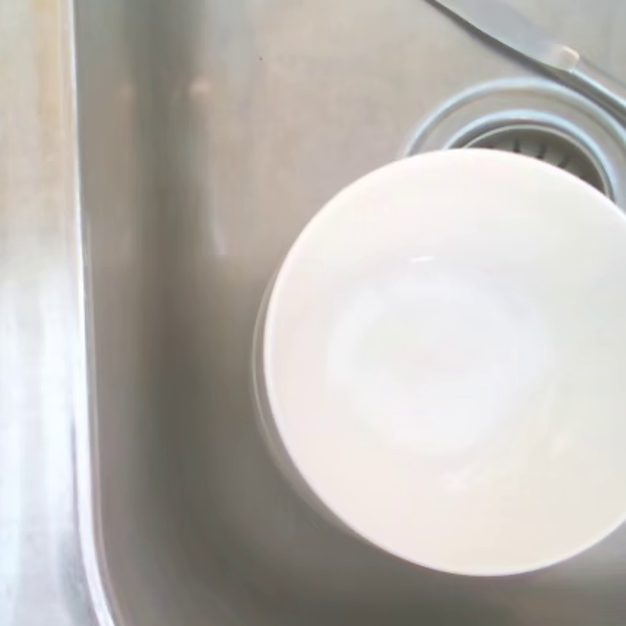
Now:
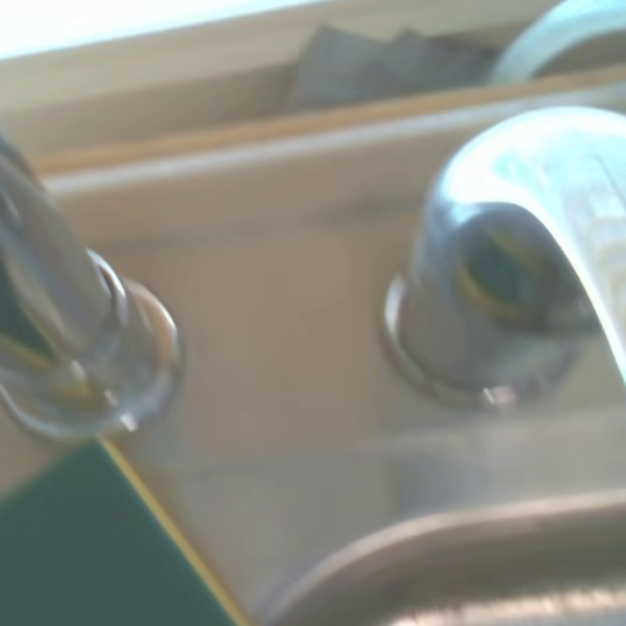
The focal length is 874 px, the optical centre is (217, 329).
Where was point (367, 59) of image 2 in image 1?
out of view
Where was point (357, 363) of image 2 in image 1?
out of view
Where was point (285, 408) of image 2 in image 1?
out of view
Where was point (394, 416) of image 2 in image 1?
out of view
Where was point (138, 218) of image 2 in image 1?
out of view
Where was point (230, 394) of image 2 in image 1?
out of view
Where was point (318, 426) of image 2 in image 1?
out of view
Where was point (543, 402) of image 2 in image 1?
out of view
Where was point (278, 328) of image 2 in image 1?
out of view
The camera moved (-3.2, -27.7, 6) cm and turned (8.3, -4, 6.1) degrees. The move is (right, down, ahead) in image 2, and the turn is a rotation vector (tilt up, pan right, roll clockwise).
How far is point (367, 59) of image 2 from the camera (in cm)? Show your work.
In image 1: out of view, so can't triangulate
Depth by eye: about 44.1 cm
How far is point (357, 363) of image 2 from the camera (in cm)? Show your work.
In image 1: out of view, so can't triangulate
Depth by eye: about 41.2 cm
